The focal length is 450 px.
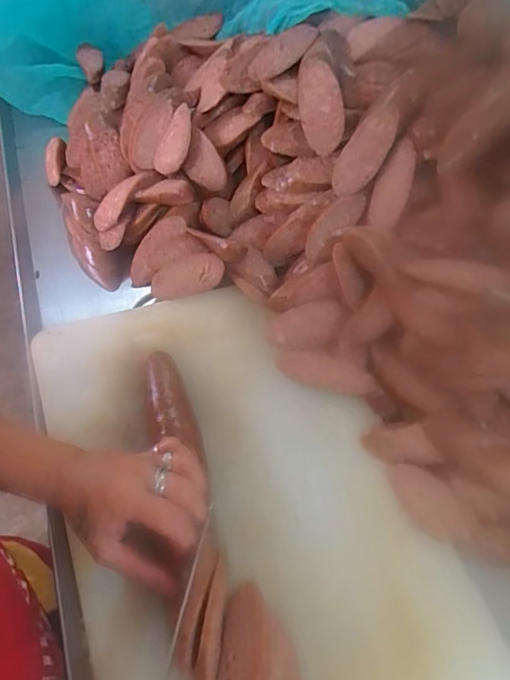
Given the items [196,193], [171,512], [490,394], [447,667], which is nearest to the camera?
[171,512]

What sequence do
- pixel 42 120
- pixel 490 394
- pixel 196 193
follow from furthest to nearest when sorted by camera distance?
pixel 42 120
pixel 196 193
pixel 490 394

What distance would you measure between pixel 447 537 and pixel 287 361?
19.9 cm

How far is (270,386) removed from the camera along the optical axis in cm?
43.7

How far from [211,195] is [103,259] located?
14.1 cm

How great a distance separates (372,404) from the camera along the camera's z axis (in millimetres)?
450

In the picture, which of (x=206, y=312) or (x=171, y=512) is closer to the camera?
(x=171, y=512)

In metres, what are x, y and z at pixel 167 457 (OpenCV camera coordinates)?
(-0.068, 0.088, 0.314)

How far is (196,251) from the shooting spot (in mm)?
500

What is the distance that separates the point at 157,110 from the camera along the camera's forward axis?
0.515m

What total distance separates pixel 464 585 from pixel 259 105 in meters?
0.487

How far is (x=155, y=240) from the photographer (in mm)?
510

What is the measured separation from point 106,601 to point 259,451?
175mm

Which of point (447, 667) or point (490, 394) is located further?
point (490, 394)

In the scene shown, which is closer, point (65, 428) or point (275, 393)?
point (65, 428)

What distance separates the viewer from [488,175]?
1.485ft

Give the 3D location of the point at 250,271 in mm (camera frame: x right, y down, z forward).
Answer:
(-15, -66, 493)

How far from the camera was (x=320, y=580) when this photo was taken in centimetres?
35.4

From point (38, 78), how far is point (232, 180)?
0.358m

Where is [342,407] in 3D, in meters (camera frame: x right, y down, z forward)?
(0.071, 0.067, 0.435)

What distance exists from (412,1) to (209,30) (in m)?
0.249

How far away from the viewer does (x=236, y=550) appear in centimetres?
34.8

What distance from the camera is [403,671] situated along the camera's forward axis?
0.329 m
